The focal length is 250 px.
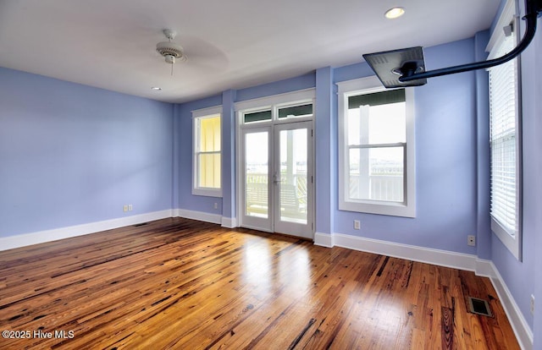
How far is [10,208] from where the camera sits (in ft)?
12.2

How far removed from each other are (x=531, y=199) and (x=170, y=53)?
11.3 ft

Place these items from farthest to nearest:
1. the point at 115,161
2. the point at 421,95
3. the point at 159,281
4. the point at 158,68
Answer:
the point at 115,161
the point at 158,68
the point at 421,95
the point at 159,281

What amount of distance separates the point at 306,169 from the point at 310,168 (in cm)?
7

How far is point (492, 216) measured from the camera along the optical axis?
2609mm

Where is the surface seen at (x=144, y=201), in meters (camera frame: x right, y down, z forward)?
(-2.76, 0.58, 5.45)

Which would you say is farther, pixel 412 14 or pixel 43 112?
pixel 43 112

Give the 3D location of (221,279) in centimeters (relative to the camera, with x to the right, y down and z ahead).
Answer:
(-53, 112, 268)

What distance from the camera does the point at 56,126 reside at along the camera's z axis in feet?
13.7

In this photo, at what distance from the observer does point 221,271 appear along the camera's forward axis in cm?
287

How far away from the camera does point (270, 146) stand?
4582 mm

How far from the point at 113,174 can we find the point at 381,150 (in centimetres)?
488

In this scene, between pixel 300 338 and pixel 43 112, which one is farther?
pixel 43 112

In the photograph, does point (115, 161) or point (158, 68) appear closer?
point (158, 68)

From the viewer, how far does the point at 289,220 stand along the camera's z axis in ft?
14.4

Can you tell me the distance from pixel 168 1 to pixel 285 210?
332 cm

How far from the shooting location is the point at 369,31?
2.76m

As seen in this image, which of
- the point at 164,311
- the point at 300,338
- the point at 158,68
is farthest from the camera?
the point at 158,68

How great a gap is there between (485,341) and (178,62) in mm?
4171

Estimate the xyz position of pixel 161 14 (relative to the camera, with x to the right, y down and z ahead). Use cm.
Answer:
(-107, -156, 243)

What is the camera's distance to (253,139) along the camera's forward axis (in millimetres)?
4816

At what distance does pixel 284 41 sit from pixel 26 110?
4095 millimetres

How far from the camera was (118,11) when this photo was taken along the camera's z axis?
7.79 feet
